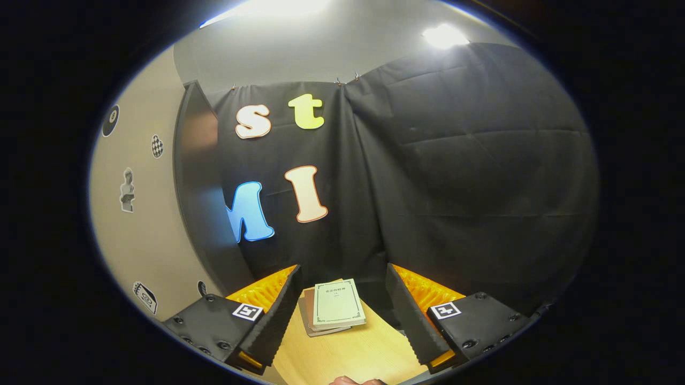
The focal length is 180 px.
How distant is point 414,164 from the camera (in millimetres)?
694

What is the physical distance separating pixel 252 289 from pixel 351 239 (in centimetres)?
82.7

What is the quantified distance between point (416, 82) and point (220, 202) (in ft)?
3.305

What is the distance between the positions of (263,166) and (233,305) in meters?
0.783

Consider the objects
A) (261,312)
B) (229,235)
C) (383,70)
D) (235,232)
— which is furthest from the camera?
(383,70)

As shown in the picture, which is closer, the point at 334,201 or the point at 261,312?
the point at 261,312

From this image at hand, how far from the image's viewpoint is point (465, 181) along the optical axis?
53.7 cm

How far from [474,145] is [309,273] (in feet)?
3.291

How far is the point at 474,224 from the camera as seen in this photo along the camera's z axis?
517 mm

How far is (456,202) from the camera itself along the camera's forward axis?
22.50 inches

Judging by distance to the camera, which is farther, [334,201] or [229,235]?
[334,201]

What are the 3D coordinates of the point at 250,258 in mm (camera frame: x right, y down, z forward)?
(-418, 316, 649)

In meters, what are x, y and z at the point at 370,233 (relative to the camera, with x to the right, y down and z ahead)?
(0.143, 0.221, 0.878)

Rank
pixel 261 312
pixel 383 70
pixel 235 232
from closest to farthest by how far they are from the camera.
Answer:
pixel 261 312 < pixel 235 232 < pixel 383 70

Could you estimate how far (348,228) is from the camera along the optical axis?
897 mm

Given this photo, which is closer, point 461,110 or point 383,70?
point 461,110

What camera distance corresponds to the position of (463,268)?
1.768 ft

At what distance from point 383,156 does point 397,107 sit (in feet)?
0.995

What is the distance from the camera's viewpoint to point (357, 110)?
0.895 metres

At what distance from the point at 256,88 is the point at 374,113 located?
0.718 m

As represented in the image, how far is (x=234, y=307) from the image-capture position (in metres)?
0.062

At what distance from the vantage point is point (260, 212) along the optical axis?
708 mm

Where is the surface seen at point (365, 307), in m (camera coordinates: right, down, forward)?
(0.087, 0.480, 0.524)
